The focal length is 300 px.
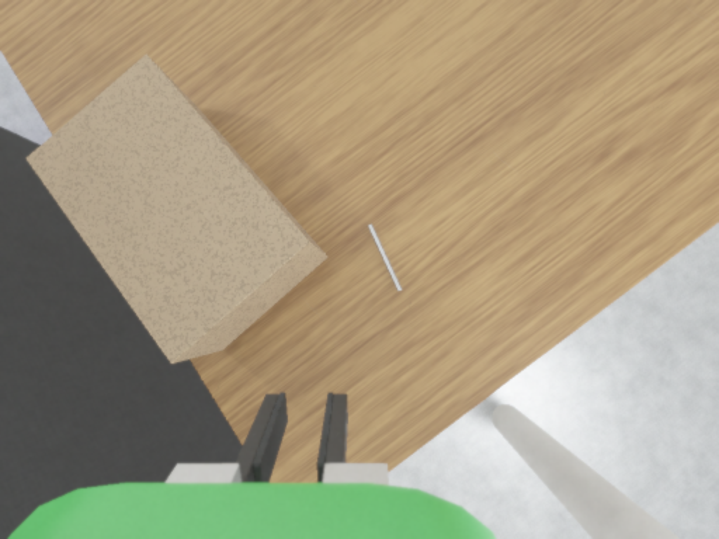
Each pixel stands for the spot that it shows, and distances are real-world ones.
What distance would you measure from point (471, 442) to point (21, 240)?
3.962ft

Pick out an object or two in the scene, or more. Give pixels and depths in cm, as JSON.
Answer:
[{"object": "box", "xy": [173, 214], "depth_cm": 26.5}]

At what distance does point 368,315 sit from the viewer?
0.32 m

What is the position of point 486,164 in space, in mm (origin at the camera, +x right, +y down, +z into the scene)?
(137, -113, 323)

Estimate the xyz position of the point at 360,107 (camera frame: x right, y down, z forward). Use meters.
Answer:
(0.001, -0.187, 0.346)

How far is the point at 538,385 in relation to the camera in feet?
3.06

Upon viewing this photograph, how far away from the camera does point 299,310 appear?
0.32 metres

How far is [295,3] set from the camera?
0.37m

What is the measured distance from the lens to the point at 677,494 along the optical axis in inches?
33.92

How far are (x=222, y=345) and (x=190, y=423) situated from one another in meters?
0.46

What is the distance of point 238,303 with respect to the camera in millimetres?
249

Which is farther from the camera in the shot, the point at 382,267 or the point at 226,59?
the point at 226,59

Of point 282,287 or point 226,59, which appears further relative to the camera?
point 226,59

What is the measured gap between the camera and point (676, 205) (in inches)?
11.80

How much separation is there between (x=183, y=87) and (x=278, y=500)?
464mm

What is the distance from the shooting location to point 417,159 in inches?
13.05

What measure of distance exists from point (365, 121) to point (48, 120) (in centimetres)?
40.9

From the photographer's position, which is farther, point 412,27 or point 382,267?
point 412,27
